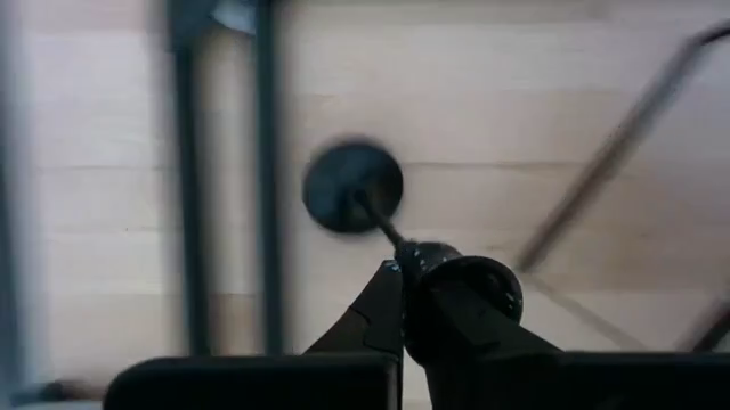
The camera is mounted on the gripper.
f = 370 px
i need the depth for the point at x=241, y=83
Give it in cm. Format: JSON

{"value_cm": 25.7}

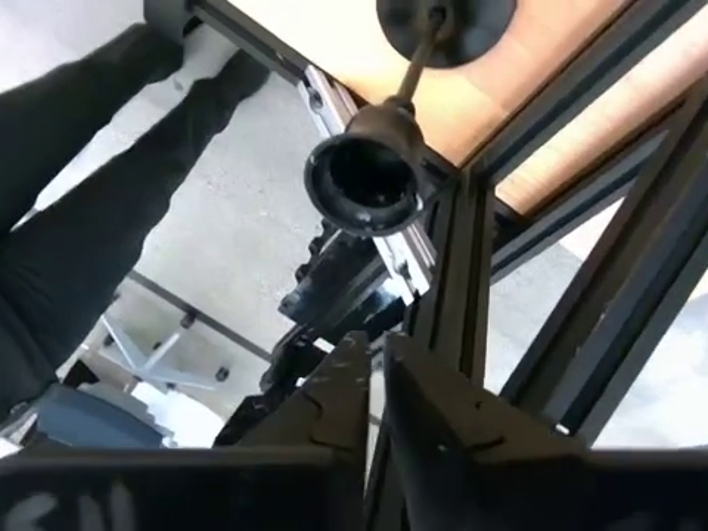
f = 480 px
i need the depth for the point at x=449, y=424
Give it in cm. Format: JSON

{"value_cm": 6.4}

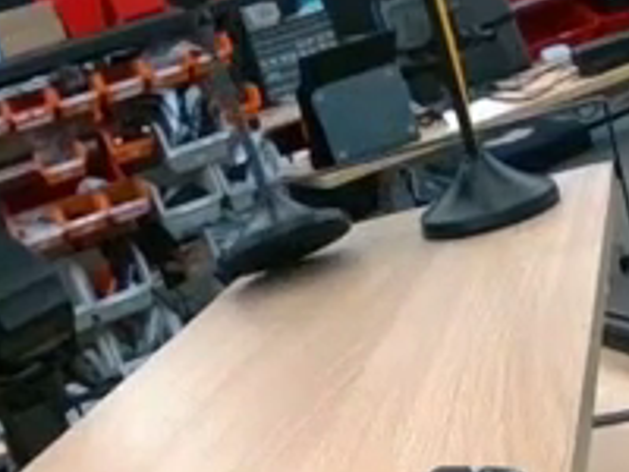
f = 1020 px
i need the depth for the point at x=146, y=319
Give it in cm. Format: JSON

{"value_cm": 281.5}

